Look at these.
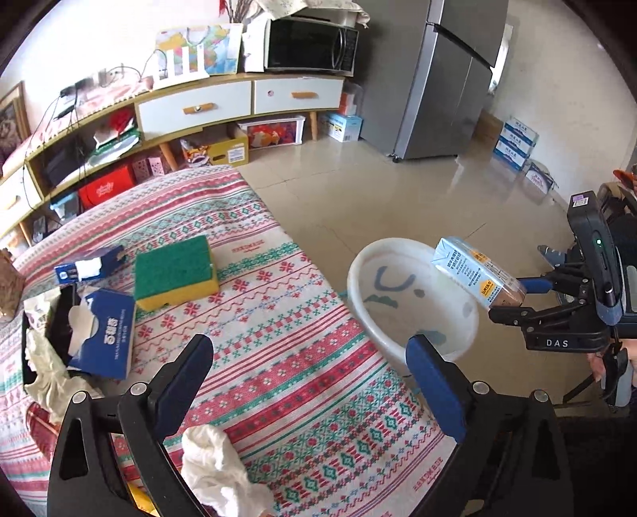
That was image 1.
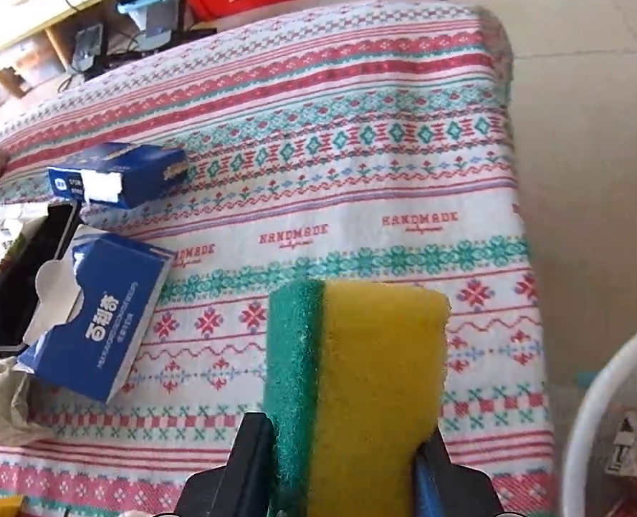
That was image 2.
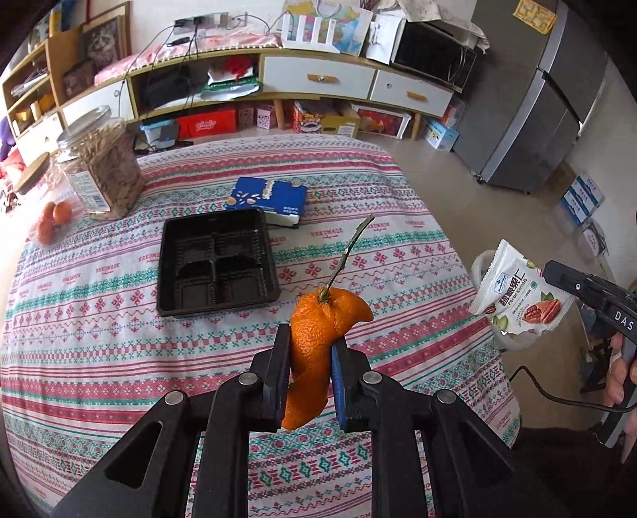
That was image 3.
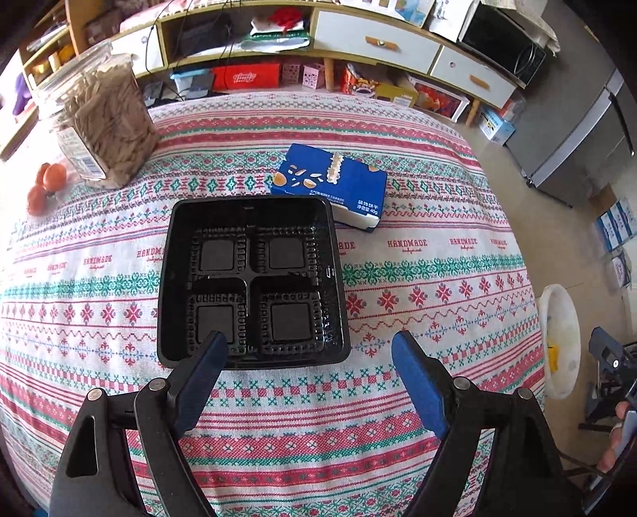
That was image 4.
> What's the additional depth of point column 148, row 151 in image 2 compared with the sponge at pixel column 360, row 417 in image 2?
23.9 centimetres.
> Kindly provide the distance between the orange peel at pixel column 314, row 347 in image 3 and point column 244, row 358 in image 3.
12.9 centimetres.
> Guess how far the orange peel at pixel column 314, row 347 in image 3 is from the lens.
10.0 centimetres.
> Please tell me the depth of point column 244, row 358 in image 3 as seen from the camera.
20.4 centimetres.
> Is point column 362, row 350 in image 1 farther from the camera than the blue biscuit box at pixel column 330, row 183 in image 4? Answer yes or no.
Yes.
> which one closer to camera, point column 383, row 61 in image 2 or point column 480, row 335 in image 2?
Point column 480, row 335 in image 2.
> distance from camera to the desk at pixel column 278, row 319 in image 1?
22.7 centimetres.
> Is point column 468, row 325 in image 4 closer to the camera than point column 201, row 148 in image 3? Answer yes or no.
Yes.
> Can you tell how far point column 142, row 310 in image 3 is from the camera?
20.4 centimetres.
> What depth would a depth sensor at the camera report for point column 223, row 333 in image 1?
20.8 centimetres.
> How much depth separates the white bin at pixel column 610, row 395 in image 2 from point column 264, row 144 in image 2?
13.9 centimetres.
